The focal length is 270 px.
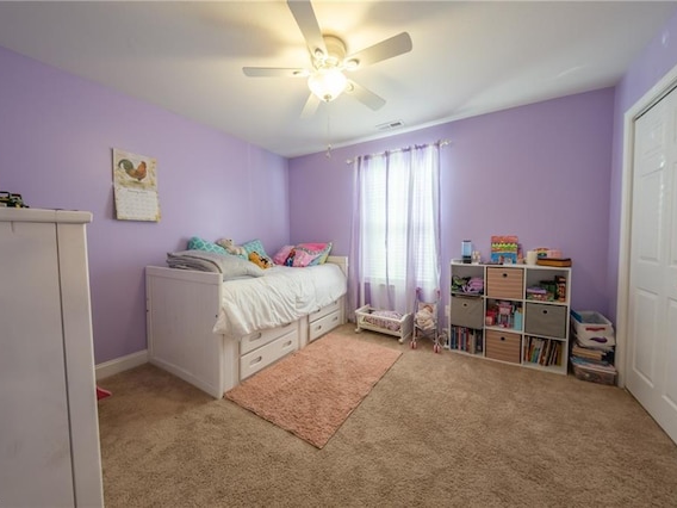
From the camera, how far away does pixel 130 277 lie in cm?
224

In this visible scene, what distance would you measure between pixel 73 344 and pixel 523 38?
2614mm

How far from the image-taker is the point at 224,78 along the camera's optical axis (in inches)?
78.2

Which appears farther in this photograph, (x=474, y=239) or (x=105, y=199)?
(x=474, y=239)

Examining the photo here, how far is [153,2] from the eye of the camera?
134 cm

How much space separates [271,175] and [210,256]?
191cm

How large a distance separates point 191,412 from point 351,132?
3.03m

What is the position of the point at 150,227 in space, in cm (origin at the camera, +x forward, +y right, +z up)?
(238, -174, 25)

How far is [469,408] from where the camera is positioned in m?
1.81

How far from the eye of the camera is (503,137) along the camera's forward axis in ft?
8.67

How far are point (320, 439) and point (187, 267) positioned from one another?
1.61 meters

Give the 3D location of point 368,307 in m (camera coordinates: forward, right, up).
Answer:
(3.34, 0.37, -0.66)

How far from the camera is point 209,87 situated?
2108 mm

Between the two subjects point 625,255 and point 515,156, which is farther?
point 515,156

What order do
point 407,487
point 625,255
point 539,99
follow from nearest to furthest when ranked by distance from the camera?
point 407,487
point 625,255
point 539,99

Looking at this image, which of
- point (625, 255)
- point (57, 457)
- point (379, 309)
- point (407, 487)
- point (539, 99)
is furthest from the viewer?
point (379, 309)

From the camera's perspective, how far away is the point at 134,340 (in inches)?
89.6

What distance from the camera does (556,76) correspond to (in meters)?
2.11

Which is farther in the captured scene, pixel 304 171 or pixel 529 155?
pixel 304 171

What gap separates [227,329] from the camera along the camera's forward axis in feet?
5.95

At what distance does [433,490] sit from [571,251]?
2.31 metres

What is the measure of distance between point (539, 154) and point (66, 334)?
3.34m

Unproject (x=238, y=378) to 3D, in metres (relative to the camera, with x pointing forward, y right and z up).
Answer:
(2.01, -0.77, -0.96)
